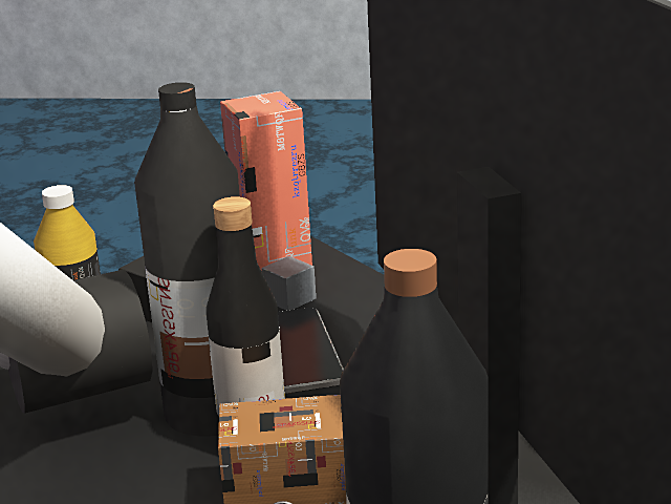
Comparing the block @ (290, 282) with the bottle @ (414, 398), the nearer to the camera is the bottle.
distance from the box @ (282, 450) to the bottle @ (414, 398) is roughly 288 mm
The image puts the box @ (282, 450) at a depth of 979 mm.
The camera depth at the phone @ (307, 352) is 1240 mm.
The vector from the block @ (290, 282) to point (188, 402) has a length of 247 mm.
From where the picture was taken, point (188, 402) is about 1117 mm away.
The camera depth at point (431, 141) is 1037 mm.
